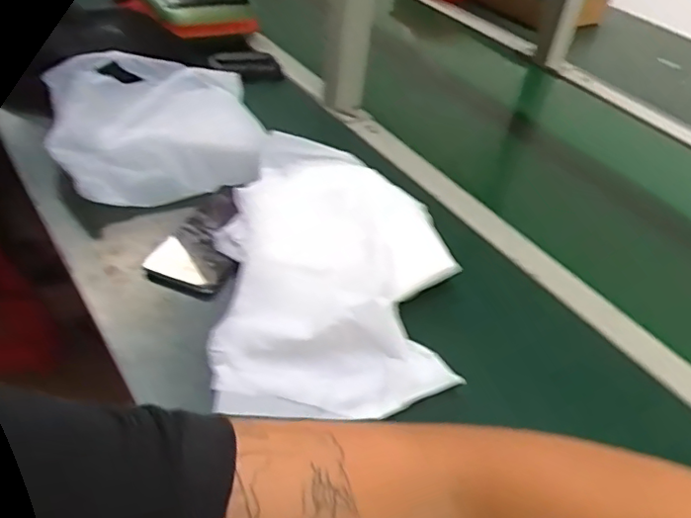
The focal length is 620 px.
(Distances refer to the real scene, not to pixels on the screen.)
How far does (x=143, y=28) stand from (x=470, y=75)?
747mm

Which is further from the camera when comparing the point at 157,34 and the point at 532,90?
the point at 532,90

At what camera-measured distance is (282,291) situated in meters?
0.568

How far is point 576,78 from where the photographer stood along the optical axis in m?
1.082

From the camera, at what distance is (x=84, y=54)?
0.774 m

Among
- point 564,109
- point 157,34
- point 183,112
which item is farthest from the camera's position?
point 564,109

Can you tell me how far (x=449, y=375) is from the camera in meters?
0.509

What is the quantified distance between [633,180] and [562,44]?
27.0 centimetres

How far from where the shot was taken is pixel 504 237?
30.05 inches

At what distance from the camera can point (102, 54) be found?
0.795 meters

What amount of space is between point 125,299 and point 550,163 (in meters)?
0.859

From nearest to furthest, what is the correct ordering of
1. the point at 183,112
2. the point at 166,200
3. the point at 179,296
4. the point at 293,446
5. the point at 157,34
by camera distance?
the point at 293,446 → the point at 179,296 → the point at 166,200 → the point at 183,112 → the point at 157,34

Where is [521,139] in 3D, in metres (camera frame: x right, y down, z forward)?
(0.335, -0.227, 1.179)

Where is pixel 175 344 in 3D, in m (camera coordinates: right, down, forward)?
(-0.148, 0.074, 0.537)

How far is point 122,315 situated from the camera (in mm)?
559

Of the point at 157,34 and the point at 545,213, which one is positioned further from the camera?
the point at 545,213

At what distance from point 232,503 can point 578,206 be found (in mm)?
1056

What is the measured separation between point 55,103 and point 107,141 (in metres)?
0.089

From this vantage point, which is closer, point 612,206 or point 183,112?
point 183,112

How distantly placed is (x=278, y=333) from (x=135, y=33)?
2.133 feet

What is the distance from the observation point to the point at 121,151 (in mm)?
710

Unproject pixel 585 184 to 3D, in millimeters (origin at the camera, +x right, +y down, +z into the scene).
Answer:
(439, -137, 1132)

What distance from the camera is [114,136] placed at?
743 millimetres
